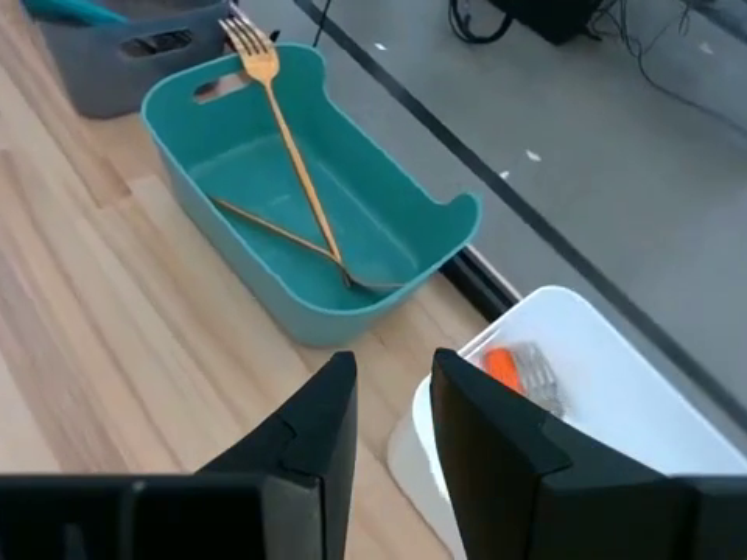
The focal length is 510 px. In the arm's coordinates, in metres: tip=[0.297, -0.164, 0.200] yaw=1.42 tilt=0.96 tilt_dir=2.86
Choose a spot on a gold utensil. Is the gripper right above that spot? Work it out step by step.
Gold utensil: at (256, 49)
Spot straight below the gripper: (302, 520)
Error right in the image ≈ -0.059 m
Error up in the image ≈ 0.288 m
Image right, in the arm's axes = (cos(yaw), sin(yaw)) = (cos(1.42), sin(1.42)) = (0.150, 0.989)
Image up, in the arm's axes = (-sin(yaw), cos(yaw)) = (-0.989, 0.150)
Move = error right × image right + error up × image up = -0.059 × (0.150, 0.989) + 0.288 × (-0.989, 0.150) = (-0.294, -0.015) m
Target = tip + move = (0.297, -0.164) + (-0.294, -0.015) = (0.003, -0.179) m
Length of the move = √((-0.294)² + (-0.015)²) = 0.294 m
Lined up (within 0.02 m)? 0.294 ≥ 0.02, so no
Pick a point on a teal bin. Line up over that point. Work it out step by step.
Teal bin: at (402, 232)
Spot straight below the gripper: (302, 520)
Error right in the image ≈ 0.062 m
Error up in the image ≈ 0.199 m
Image right, in the arm's axes = (cos(yaw), sin(yaw)) = (cos(1.42), sin(1.42)) = (0.150, 0.989)
Image up, in the arm's axes = (-sin(yaw), cos(yaw)) = (-0.989, 0.150)
Move = error right × image right + error up × image up = 0.062 × (0.150, 0.989) + 0.199 × (-0.989, 0.150) = (-0.188, 0.091) m
Target = tip + move = (0.297, -0.164) + (-0.188, 0.091) = (0.109, -0.073) m
Length of the move = √((-0.188)² + 0.091²) = 0.209 m
Already lined up (within 0.02 m)? 0.209 ≥ 0.02, so no
